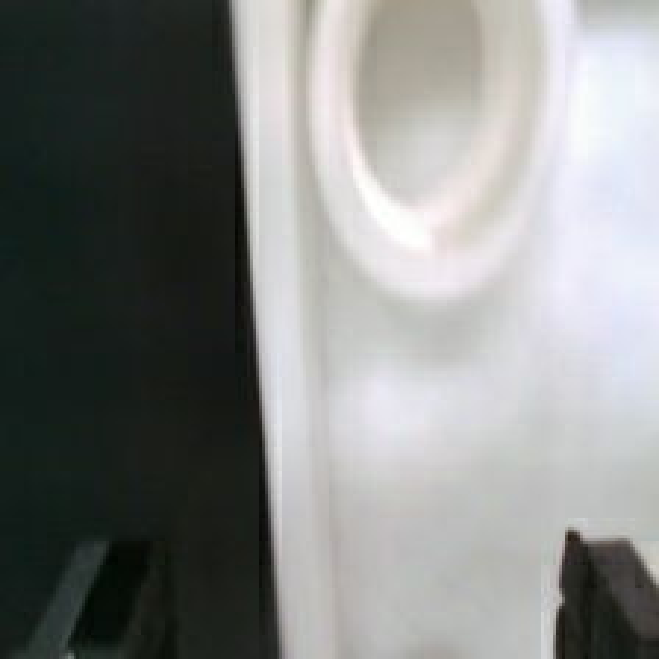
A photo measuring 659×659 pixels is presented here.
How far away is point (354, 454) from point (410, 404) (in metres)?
0.013

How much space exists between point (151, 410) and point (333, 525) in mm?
39

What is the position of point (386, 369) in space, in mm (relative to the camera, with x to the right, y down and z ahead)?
(11, 5, 93)

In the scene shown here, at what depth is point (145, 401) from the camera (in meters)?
0.088

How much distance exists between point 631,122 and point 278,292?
0.066 metres

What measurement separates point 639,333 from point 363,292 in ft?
0.171

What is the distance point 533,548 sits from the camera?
0.097 meters

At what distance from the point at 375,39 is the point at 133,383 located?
0.187 ft

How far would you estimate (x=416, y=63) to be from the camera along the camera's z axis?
8.2cm

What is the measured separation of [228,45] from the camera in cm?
8.7

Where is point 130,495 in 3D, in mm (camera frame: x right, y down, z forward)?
(-40, 19, 91)

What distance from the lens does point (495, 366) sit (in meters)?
0.091

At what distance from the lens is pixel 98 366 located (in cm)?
8.8

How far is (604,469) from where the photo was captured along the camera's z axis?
0.093 m

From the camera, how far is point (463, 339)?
90 mm

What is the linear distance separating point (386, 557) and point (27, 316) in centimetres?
7.6

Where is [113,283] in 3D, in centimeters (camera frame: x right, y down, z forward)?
(-4.0, -0.4, 8.5)

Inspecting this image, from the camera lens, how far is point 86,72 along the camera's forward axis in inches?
3.28
